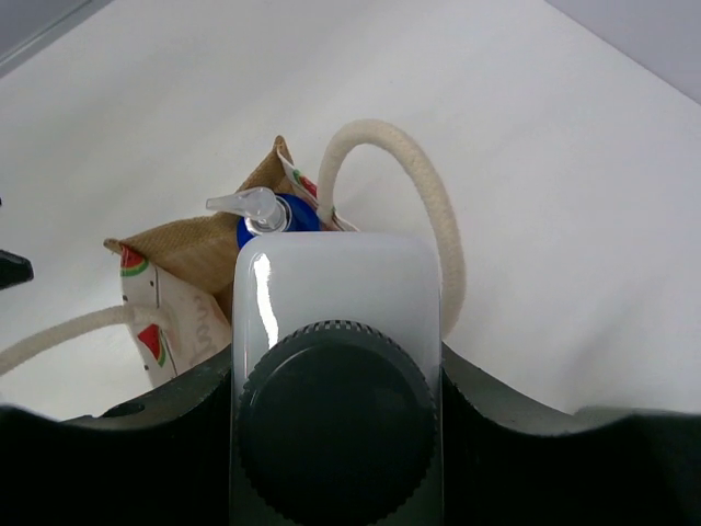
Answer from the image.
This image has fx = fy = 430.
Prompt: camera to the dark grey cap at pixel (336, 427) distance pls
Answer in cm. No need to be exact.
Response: 7 centimetres

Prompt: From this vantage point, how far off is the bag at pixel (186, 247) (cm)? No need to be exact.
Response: 29 centimetres

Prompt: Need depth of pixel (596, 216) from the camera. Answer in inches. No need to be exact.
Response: 16 inches

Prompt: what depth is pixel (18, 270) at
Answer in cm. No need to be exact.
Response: 21 centimetres

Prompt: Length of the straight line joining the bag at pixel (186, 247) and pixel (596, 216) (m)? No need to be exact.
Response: 0.37 metres

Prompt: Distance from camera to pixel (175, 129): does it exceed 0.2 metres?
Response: yes

